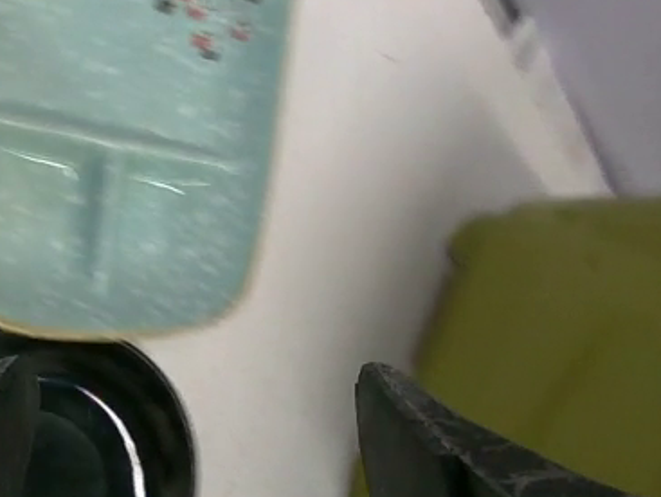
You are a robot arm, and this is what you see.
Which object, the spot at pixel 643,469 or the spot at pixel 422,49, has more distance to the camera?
Ranking the spot at pixel 643,469 and the spot at pixel 422,49 by depth, the farther comes out as the spot at pixel 422,49.
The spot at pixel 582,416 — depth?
The camera is separated from the spot at pixel 582,416 by 33.0 cm.
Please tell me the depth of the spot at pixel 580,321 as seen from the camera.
The spot at pixel 580,321 is at a depth of 35.4 cm.
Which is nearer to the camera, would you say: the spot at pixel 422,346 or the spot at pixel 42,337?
Of the spot at pixel 422,346 and the spot at pixel 42,337, nearest the camera position is the spot at pixel 42,337.
